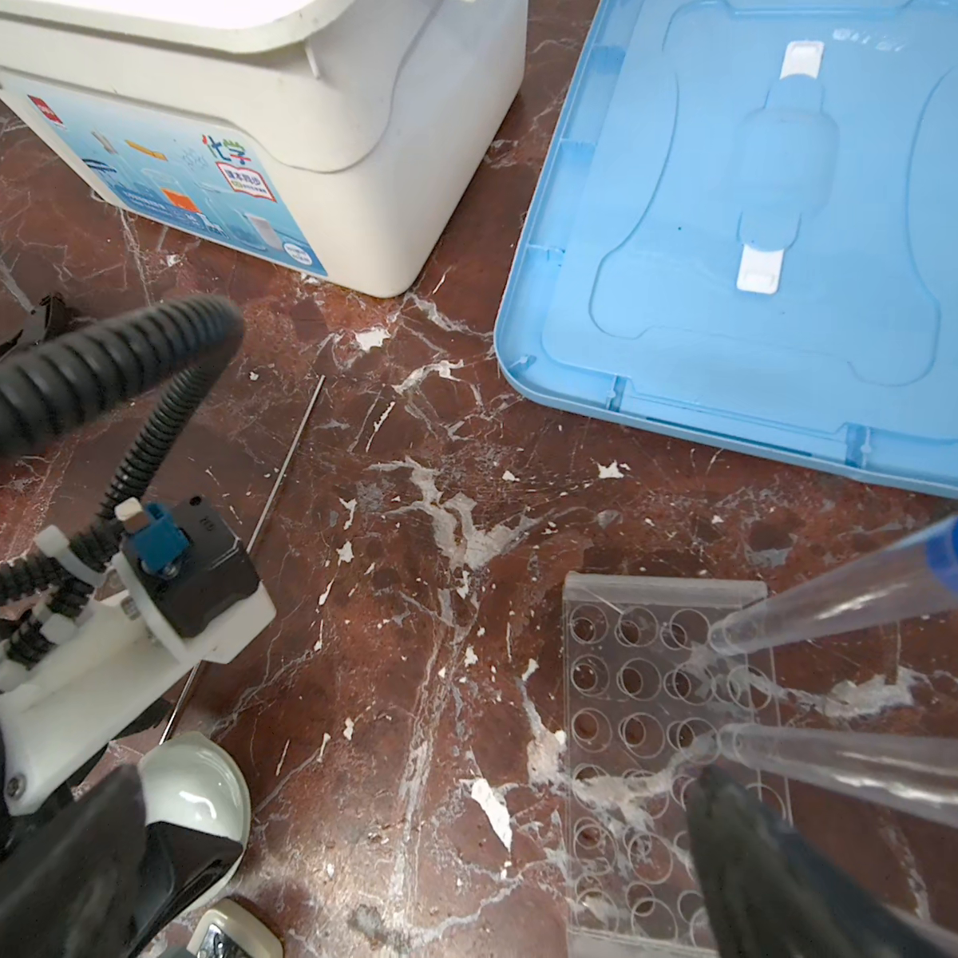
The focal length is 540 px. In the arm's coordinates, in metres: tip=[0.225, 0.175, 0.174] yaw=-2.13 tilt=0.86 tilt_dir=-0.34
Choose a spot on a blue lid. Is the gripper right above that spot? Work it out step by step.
Blue lid: at (804, 274)
Where the gripper would land: (494, 736)
Error right in the image: about 0.171 m
Error up in the image: about 0.203 m
Image right, in the arm's axes = (cos(yaw), sin(yaw)) = (cos(-2.13), sin(-2.13)) = (-0.531, -0.848)
Image up, in the arm's axes = (-sin(yaw), cos(yaw)) = (0.848, -0.531)
Move = error right * image right + error up * image up = 0.171 * (-0.531, -0.848) + 0.203 * (0.848, -0.531) = (0.081, -0.253) m
Goal = tip + move = (0.225, 0.175) + (0.081, -0.253) = (0.306, -0.078) m
Length of the move = sqrt(0.081^2 + (-0.253)^2) = 0.266 m
Lined up (within 0.02 m)? 0.266 >= 0.02, so no
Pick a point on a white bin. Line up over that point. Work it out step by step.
White bin: at (293, 128)
Where the gripper would land: (494, 736)
Error right in the image: about -0.054 m
Error up in the image: about 0.216 m
Image right, in the arm's axes = (cos(yaw), sin(yaw)) = (cos(-2.13), sin(-2.13)) = (-0.531, -0.848)
Image up, in the arm's axes = (-sin(yaw), cos(yaw)) = (0.848, -0.531)
Move = error right * image right + error up * image up = -0.054 * (-0.531, -0.848) + 0.216 * (0.848, -0.531) = (0.212, -0.069) m
Goal = tip + move = (0.225, 0.175) + (0.212, -0.069) = (0.437, 0.106) m
Length of the move = sqrt(0.212^2 + (-0.069)^2) = 0.223 m
Lined up before the move (within 0.02 m)? 0.223 >= 0.02, so no
